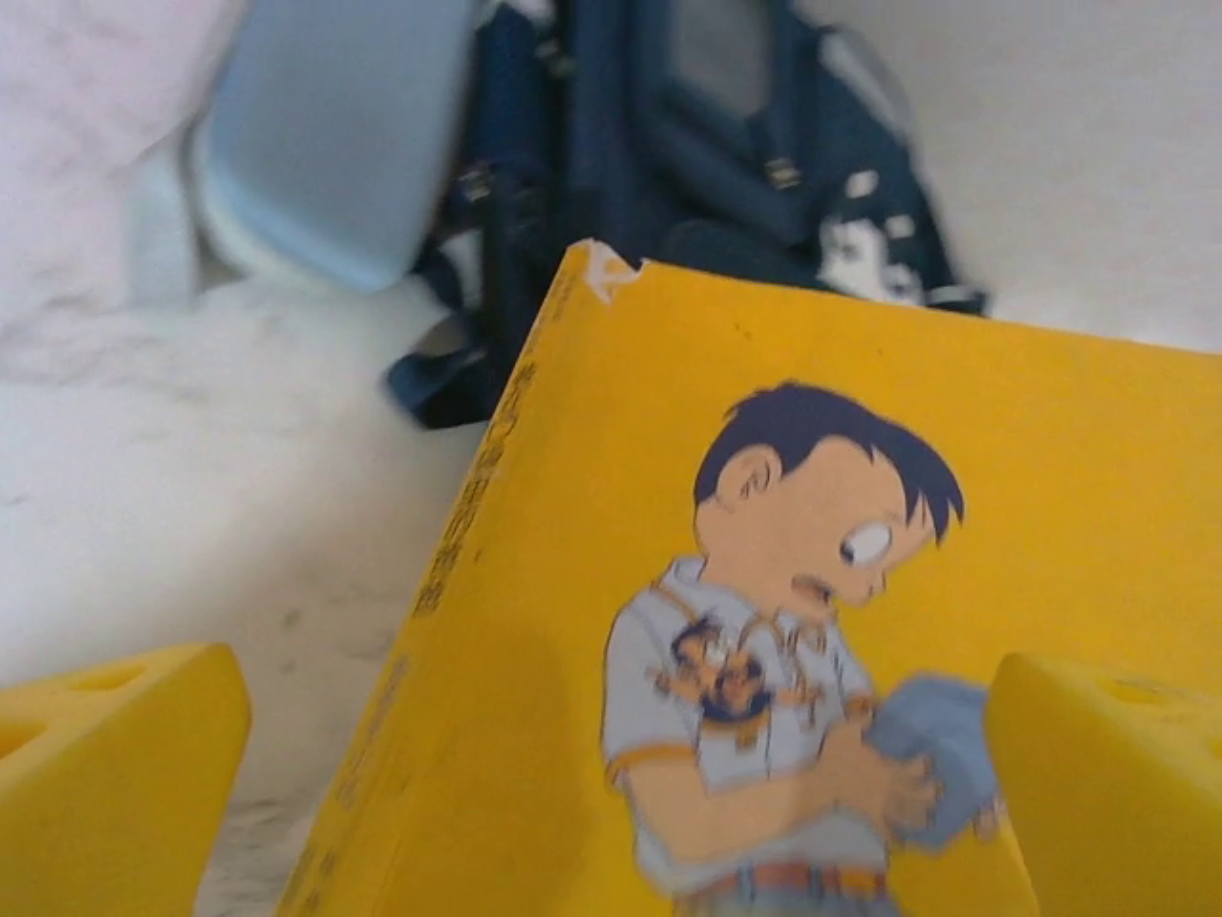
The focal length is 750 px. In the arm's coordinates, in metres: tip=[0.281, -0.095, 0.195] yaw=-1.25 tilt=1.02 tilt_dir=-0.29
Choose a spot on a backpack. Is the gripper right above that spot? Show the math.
Backpack: pixel (726, 153)
Where the gripper would land: (199, 658)
Error right in the image ~ 0.187 m
Error up in the image ~ 0.243 m
Image right, in the arm's axes = (cos(yaw), sin(yaw)) = (cos(-1.25), sin(-1.25)) = (0.315, -0.949)
Image up, in the arm's axes = (-sin(yaw), cos(yaw)) = (0.949, 0.315)
Move = error right * image right + error up * image up = 0.187 * (0.315, -0.949) + 0.243 * (0.949, 0.315) = (0.290, -0.101) m
Goal = tip + move = (0.281, -0.095) + (0.290, -0.101) = (0.571, -0.196) m
Length of the move = sqrt(0.290**2 + (-0.101)**2) = 0.307 m
Lined up (within 0.02 m)? 0.307 >= 0.02, so no
